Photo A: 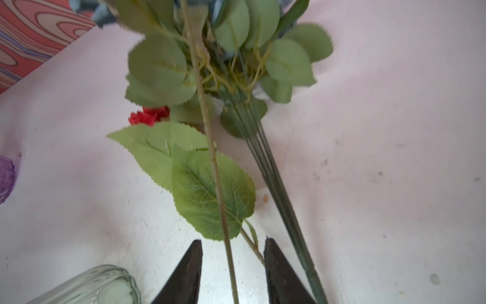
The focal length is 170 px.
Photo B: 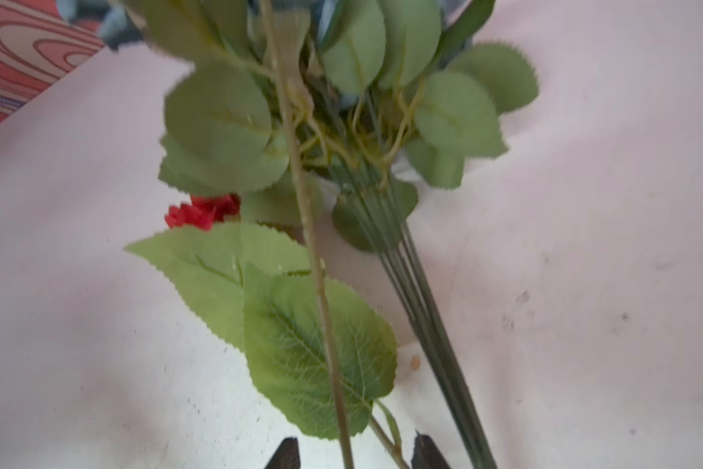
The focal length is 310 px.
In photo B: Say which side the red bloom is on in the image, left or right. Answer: left
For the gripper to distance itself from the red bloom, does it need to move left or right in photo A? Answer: right
